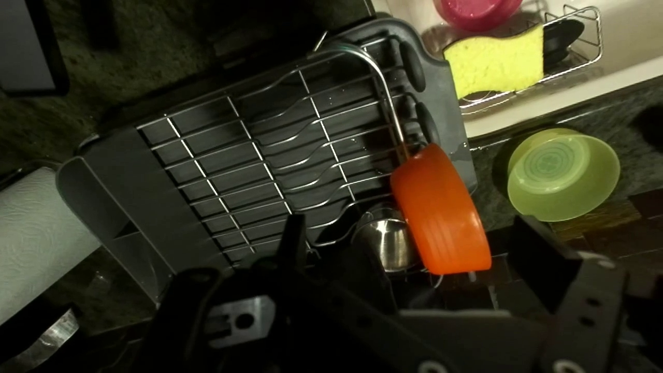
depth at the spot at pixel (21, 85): 27cm
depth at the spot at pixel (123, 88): 50cm
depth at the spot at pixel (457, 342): 9cm
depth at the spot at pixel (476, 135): 50cm
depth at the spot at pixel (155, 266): 48cm
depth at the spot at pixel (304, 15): 42cm
